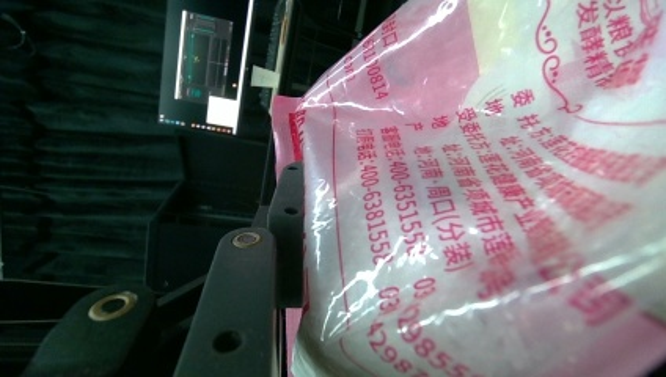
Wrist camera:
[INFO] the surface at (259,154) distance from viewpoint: 2.061 meters
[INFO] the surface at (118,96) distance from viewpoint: 2.038 meters
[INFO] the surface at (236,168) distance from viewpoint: 2.067 meters
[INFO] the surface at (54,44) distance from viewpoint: 1.916 meters
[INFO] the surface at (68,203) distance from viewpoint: 2.126 meters
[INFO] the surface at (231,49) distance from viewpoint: 1.813 meters
